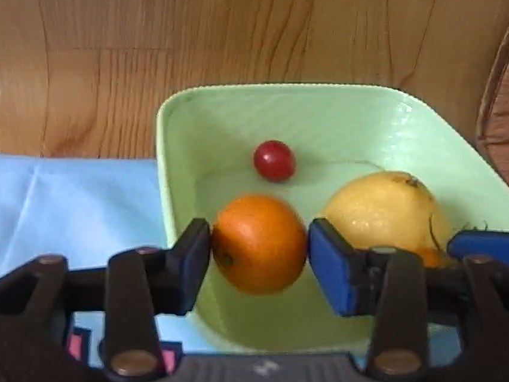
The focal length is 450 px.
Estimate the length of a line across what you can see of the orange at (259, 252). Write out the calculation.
Physical size ≈ 3.4 cm
Edges: (259, 194), (259, 295)
Apparent size = 295 − 194 = 101 px
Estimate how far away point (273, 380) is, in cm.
5.4
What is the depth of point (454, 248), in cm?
16.2
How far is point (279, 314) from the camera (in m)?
0.199
